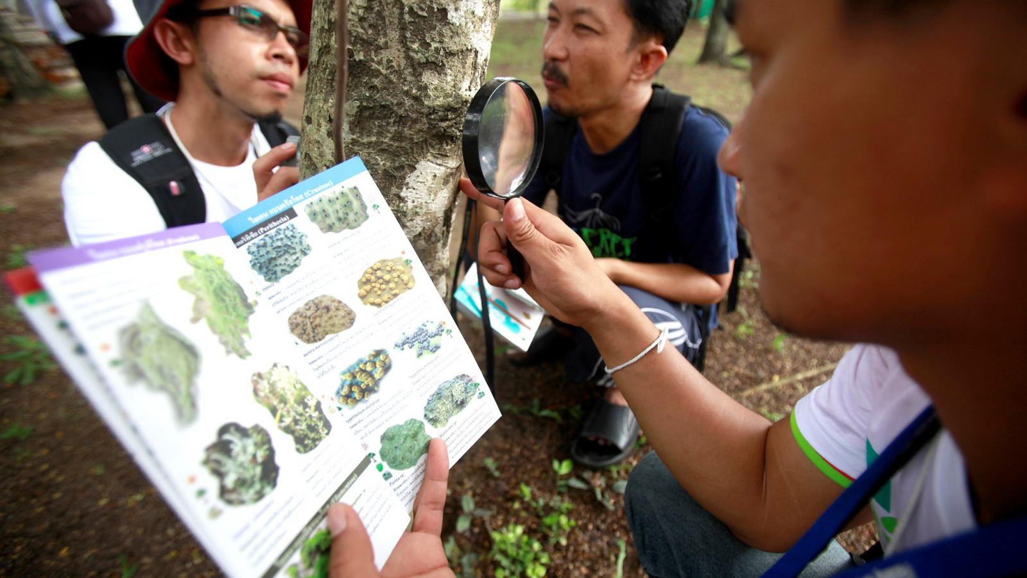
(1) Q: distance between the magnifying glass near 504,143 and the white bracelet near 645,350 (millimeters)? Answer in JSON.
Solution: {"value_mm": 215}
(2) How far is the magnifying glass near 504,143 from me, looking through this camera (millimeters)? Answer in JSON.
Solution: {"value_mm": 500}
